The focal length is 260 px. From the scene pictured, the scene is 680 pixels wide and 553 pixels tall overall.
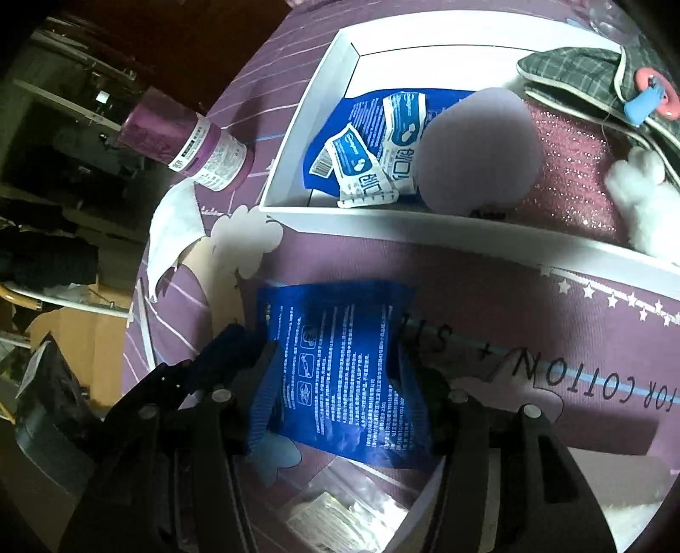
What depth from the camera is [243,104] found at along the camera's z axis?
28.0 cm

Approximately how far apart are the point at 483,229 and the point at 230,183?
0.717 feet

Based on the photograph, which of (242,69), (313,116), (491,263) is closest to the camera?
(491,263)

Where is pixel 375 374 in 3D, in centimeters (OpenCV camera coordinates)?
(2.0, 4.8, 12.6)

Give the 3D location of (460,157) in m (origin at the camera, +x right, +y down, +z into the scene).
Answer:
(0.051, -0.050, 0.090)

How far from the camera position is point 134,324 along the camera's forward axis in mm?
320

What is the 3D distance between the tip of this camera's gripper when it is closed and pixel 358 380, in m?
0.018

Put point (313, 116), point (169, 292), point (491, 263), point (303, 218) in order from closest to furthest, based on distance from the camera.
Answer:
1. point (491, 263)
2. point (303, 218)
3. point (313, 116)
4. point (169, 292)

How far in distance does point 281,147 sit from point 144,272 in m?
0.331

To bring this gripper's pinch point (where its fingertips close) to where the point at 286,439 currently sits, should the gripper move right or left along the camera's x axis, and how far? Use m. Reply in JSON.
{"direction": "left", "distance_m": 0.034}

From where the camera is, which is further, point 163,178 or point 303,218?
point 163,178

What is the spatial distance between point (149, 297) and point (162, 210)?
0.120 m

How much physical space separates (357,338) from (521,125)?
0.419 feet

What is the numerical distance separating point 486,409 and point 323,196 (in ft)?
0.486

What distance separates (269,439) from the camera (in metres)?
0.153

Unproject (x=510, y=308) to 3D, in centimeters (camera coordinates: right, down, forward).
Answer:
(8.1, 1.3, 10.2)

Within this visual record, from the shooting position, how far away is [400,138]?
5.39 inches

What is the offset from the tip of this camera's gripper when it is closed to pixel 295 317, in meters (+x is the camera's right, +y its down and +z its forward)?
(-0.027, -0.014, 0.030)

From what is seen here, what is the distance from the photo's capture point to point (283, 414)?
148 mm

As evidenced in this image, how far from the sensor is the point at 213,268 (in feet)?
0.714

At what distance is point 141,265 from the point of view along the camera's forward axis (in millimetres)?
341

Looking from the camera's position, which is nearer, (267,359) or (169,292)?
(267,359)

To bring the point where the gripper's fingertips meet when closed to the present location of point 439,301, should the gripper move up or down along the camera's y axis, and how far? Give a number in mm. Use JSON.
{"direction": "up", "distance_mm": 26}

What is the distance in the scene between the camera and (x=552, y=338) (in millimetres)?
88

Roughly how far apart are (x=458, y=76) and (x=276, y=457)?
0.994 ft

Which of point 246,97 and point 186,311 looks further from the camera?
point 246,97

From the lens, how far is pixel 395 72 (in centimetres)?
16.1
